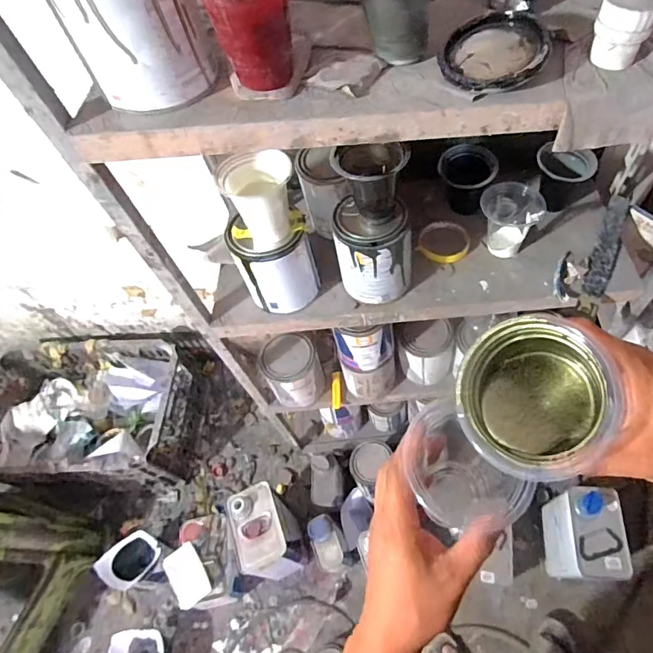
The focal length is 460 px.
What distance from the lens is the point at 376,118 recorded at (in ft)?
1.26

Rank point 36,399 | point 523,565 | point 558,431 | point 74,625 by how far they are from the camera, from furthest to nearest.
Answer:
1. point 36,399
2. point 74,625
3. point 523,565
4. point 558,431

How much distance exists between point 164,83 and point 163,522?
1299 millimetres

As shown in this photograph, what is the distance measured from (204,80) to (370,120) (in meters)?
0.16

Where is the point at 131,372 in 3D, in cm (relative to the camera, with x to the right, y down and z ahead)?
(-51.4, 11.4, 135.7)

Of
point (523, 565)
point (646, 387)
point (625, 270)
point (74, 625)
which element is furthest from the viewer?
point (74, 625)

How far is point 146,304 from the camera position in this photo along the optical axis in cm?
136.6

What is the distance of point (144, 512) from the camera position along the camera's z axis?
147.0cm

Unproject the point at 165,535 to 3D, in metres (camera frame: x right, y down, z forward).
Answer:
(-0.424, 0.562, 1.399)

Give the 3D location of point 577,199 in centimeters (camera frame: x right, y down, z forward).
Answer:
(44.8, -22.7, 73.9)

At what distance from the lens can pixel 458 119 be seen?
0.38 metres

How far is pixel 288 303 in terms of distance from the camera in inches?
27.10

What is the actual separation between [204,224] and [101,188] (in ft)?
1.95

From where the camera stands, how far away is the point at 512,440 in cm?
26.7

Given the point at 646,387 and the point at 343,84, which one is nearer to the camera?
the point at 646,387

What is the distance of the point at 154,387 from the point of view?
137.7 centimetres

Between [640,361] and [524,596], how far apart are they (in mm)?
1199

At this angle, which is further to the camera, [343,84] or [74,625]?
[74,625]

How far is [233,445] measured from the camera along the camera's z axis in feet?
4.96

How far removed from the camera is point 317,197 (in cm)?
69.2

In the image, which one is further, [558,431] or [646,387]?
[558,431]

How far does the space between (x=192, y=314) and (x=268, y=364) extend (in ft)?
0.93

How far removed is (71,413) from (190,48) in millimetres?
1267
